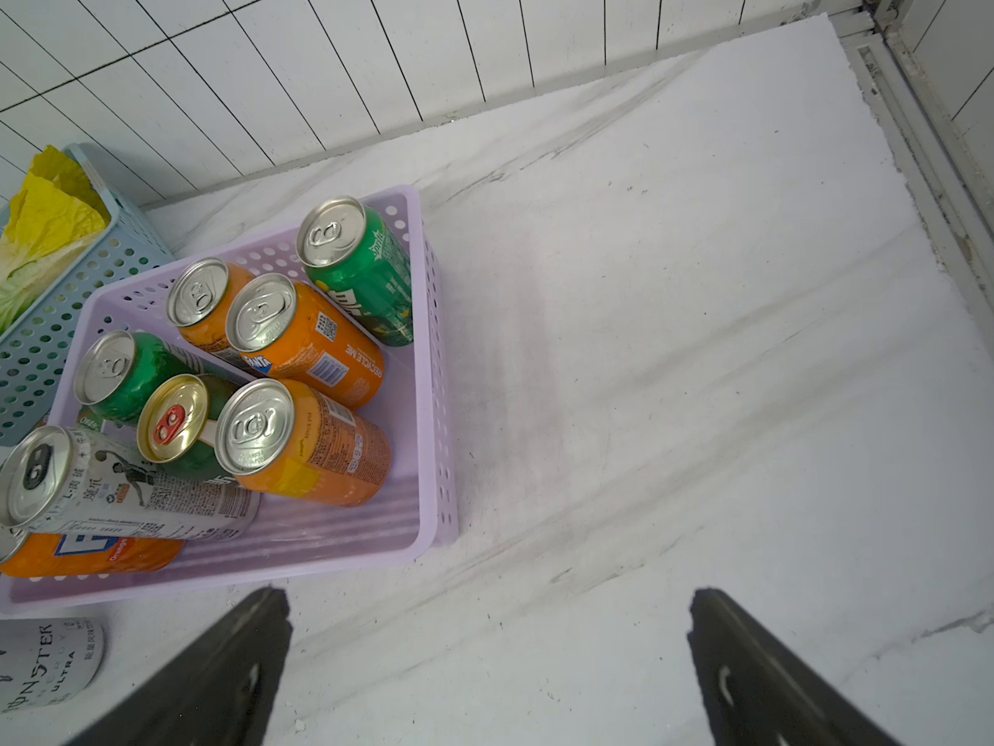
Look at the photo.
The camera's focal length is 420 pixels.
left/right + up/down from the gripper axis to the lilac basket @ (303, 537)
The gripper should go 152 mm to the left and 175 mm down.
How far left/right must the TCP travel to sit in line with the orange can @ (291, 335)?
From here, 129 mm to the left.
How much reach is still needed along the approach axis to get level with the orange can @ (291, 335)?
The orange can @ (291, 335): 186 mm.
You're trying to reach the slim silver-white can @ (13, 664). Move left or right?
Left, I think.
